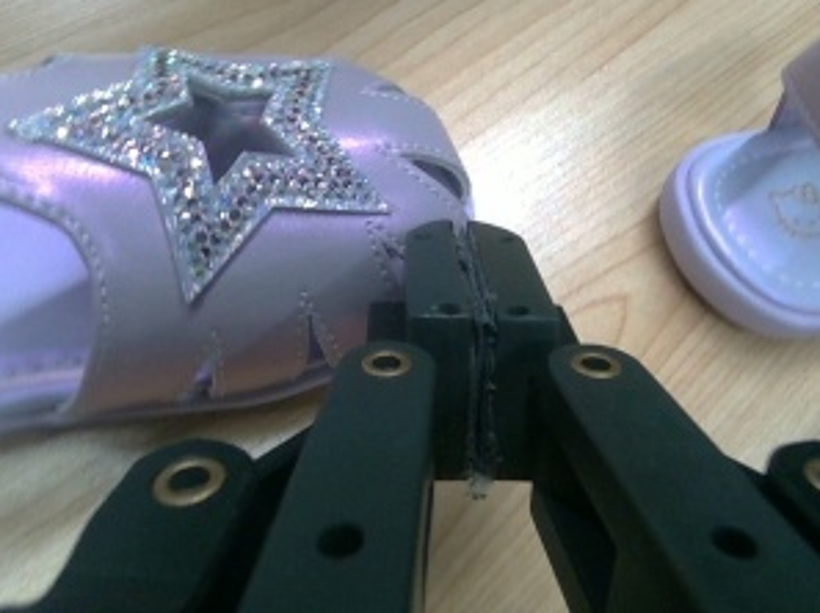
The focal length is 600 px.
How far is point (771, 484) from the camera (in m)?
0.06
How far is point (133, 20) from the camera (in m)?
0.16
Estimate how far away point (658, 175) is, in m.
0.16
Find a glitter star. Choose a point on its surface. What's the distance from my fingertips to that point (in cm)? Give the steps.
Where the fingertips would meet: pixel (445, 255), depth ≈ 10.8 cm
Glitter star: pixel (211, 122), depth ≈ 9.2 cm
Ahead = object depth - fingertip depth = 9.2 - 10.8 = -1.6 cm
Right of the fingertips ≈ -3.7 cm
Down from the fingertips ≈ -2.0 cm
Distance = √(ahead² + right² + down²) = √((-1.6)² + (-3.7)² + (-2.0)²) = 4.5 cm
